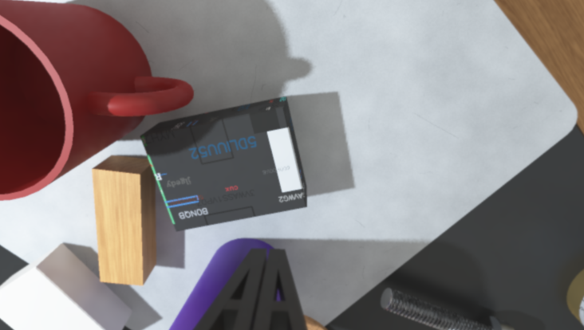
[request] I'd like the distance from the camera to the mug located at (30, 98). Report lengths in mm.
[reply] 241mm
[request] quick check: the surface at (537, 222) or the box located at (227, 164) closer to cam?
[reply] the box located at (227, 164)
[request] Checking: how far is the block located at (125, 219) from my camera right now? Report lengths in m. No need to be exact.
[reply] 0.24m
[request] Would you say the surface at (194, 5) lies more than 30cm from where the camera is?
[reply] no
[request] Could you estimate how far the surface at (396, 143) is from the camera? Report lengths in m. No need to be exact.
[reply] 0.25m
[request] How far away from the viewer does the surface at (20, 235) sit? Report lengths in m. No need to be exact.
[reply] 0.28m
